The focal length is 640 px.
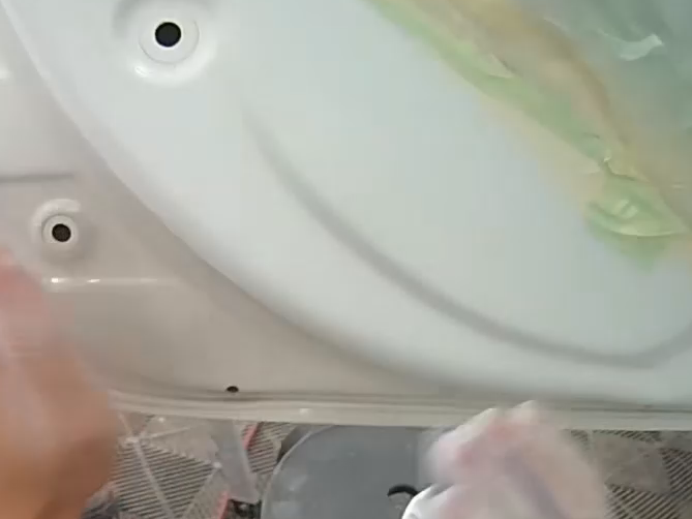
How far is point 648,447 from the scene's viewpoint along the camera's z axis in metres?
1.48

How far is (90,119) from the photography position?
19.2 cm

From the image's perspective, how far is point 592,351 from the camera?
9.98 inches

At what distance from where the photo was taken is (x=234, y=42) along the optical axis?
185 mm

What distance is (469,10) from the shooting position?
0.18 m

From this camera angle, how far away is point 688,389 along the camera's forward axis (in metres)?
0.27

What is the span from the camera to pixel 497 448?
0.583 feet

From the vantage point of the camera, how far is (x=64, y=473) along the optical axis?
0.18 m

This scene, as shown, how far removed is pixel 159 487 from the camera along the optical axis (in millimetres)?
1150
